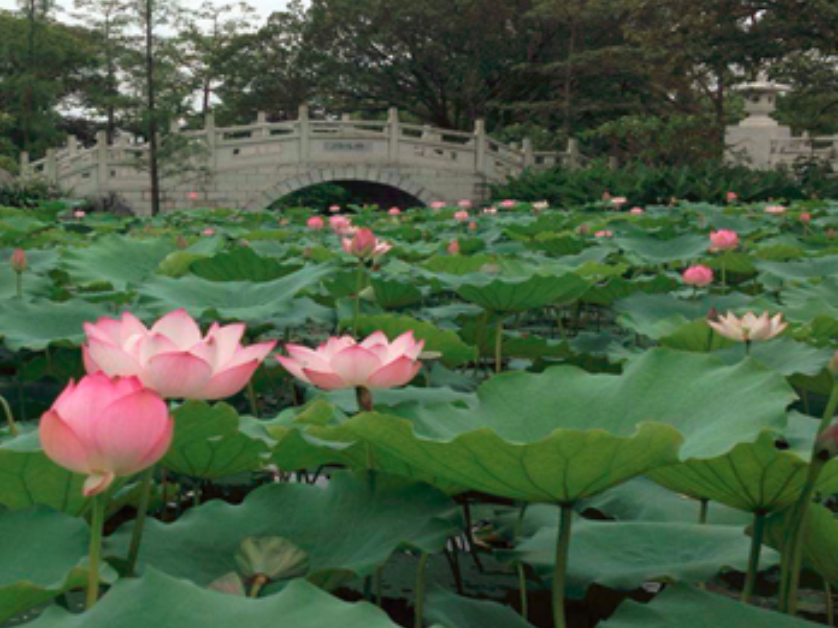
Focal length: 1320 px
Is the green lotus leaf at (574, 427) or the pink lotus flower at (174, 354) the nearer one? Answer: The pink lotus flower
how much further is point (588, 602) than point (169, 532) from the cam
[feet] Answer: 1.4 feet
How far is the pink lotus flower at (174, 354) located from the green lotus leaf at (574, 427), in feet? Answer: 2.0 feet
